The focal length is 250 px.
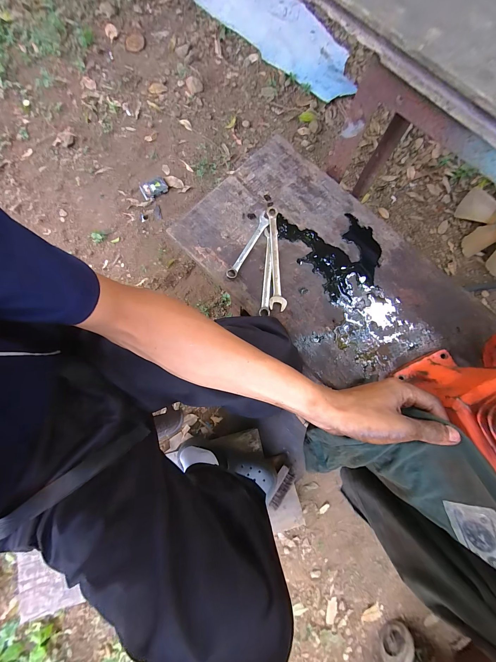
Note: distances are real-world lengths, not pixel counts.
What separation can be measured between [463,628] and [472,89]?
516mm

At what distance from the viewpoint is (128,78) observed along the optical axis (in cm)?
95.8

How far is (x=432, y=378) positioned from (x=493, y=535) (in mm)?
189

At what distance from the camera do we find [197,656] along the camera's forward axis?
8.28 inches

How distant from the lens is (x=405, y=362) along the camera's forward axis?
40.5 centimetres

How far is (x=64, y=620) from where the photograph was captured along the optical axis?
686 millimetres

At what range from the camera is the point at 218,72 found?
1.011 metres

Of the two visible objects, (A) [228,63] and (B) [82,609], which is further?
(A) [228,63]

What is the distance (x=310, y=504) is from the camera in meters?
0.763

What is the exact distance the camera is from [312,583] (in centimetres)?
73.0

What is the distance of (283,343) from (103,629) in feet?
3.276

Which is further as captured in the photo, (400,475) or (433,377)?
(433,377)

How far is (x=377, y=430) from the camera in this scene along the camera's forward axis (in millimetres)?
238

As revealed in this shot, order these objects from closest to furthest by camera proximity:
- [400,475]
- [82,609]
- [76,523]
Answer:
[400,475] → [76,523] → [82,609]

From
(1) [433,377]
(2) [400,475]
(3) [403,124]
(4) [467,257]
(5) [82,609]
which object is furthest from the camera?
(4) [467,257]

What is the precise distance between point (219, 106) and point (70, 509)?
4.356 ft

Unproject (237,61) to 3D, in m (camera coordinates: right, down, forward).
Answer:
(-0.044, -1.098, 1.005)

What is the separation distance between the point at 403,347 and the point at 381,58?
15.06 inches

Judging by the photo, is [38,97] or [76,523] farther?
[38,97]

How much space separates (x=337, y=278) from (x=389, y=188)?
79.1 centimetres

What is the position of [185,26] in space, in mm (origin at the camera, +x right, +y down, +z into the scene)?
(-248, -1216, 987)

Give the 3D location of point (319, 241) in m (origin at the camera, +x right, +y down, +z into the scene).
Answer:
(0.128, -0.159, 0.440)

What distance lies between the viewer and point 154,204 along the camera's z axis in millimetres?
924
